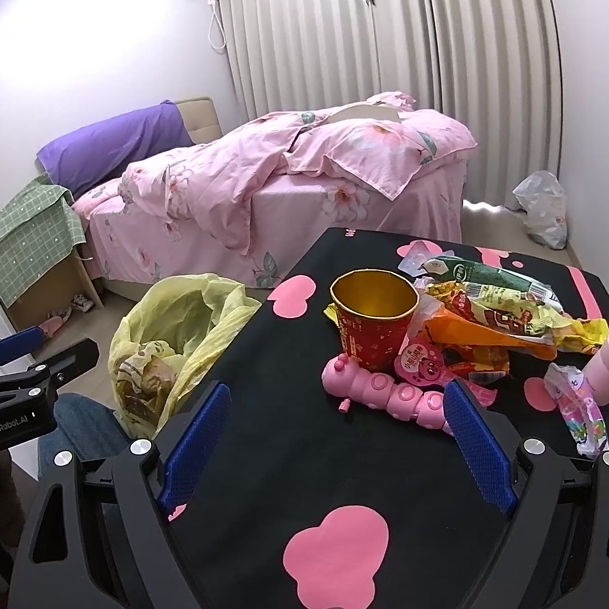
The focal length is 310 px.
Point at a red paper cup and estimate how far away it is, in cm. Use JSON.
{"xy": [373, 325], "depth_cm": 23.6}
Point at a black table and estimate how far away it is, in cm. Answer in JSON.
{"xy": [286, 446], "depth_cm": 22.9}
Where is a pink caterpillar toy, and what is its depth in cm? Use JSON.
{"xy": [385, 391], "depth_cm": 24.5}
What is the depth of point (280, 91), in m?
2.123
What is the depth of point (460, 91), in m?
1.604
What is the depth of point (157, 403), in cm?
29.2
